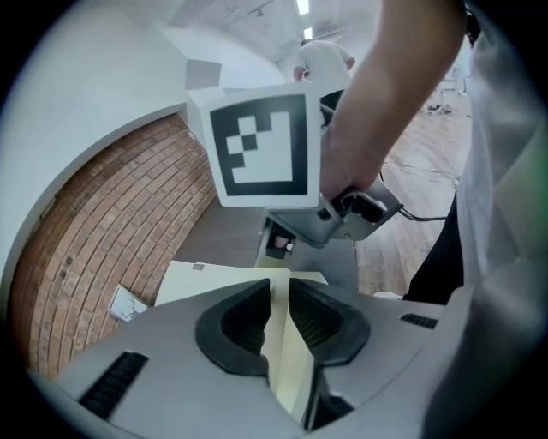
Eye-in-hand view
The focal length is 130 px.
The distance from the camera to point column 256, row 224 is 368 mm.
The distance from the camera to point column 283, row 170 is 79 mm.
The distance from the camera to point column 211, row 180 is 868 mm.
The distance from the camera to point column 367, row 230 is 124 mm.
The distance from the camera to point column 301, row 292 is 67 mm.
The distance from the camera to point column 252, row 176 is 85 mm.
